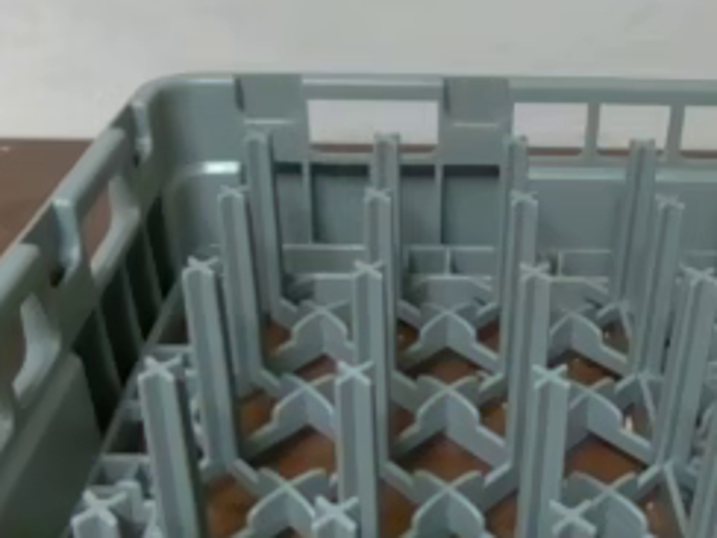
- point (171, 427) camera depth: 10.6 inches.
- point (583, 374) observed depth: 15.2 inches.
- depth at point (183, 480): 10.9 inches.
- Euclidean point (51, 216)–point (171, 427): 3.9 inches.
